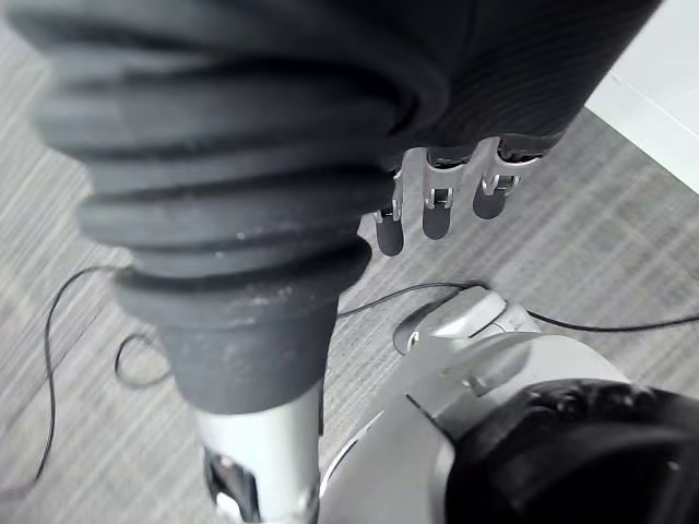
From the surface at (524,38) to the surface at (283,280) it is 73 millimeters.
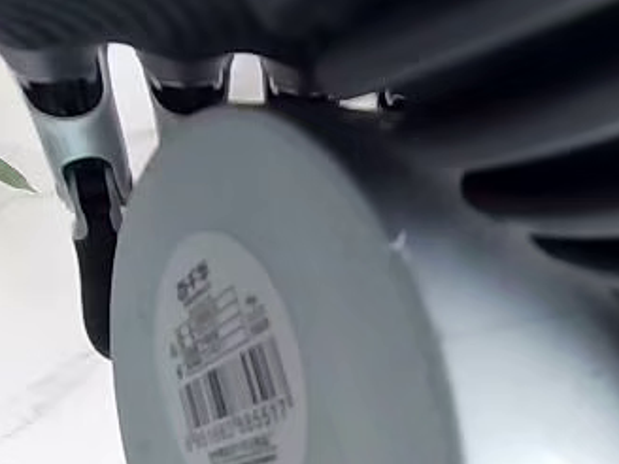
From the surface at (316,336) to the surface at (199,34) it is 44 millimeters.
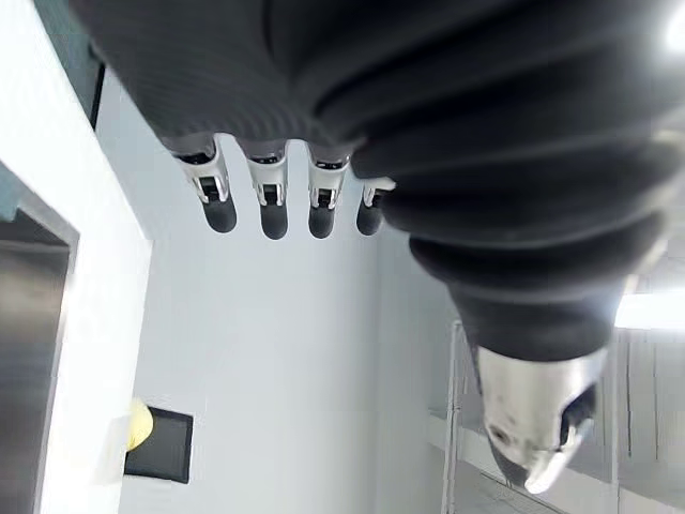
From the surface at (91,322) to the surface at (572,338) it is 694 millimeters.
